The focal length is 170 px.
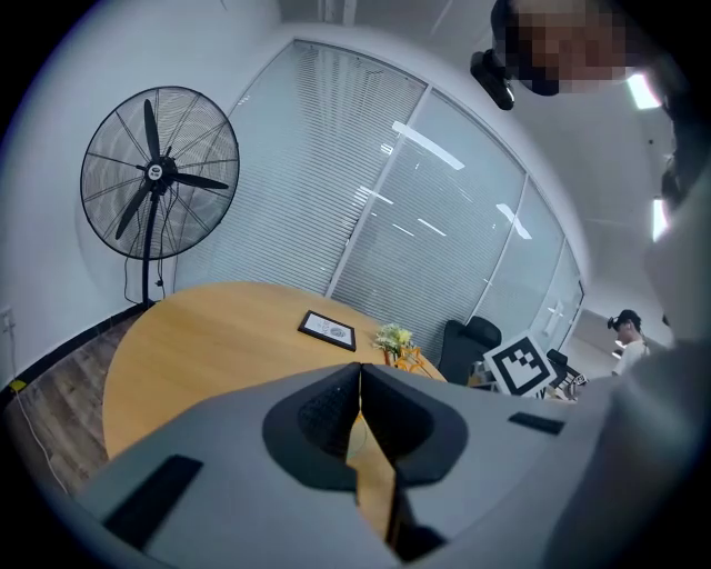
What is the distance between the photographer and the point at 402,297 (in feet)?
3.533

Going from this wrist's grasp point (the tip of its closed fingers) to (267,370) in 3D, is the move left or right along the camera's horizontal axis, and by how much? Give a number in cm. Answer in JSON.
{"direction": "left", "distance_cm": 20.3}

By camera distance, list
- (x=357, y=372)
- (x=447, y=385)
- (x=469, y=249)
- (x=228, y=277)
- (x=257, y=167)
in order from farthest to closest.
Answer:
(x=469, y=249) > (x=228, y=277) > (x=257, y=167) > (x=357, y=372) > (x=447, y=385)

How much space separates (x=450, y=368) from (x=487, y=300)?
0.642 meters

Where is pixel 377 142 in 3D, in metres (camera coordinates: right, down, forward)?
(0.119, -0.832, 0.819)

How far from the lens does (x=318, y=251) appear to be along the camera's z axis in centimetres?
94.2

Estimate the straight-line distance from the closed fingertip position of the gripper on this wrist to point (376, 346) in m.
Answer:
0.559

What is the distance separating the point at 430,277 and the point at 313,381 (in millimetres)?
1114

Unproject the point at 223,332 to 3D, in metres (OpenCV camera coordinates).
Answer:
(-0.328, 0.123, 0.341)

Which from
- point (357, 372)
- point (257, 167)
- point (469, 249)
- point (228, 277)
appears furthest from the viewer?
point (469, 249)

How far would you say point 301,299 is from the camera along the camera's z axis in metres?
0.752

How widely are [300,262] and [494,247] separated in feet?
4.637

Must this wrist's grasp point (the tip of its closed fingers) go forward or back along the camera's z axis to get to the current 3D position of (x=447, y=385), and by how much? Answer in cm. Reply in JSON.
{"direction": "back", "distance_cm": 3.7}

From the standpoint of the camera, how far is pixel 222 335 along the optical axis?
333 millimetres

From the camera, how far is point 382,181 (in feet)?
2.890

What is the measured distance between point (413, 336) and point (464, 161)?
1.305m

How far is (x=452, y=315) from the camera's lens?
116.8 cm

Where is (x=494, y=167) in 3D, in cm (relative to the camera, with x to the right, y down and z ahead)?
(105.9, -89.4, 91.7)

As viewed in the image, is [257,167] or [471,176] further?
[471,176]

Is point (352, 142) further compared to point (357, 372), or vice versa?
point (352, 142)

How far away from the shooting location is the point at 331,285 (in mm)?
990

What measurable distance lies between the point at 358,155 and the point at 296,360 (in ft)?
3.434

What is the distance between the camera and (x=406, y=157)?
33.77 inches

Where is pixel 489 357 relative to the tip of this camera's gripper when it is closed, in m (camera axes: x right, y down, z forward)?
(0.134, 0.026, 0.034)

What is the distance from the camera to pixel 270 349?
38.0 cm

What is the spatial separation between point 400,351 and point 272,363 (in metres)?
0.474

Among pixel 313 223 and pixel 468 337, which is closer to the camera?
pixel 313 223
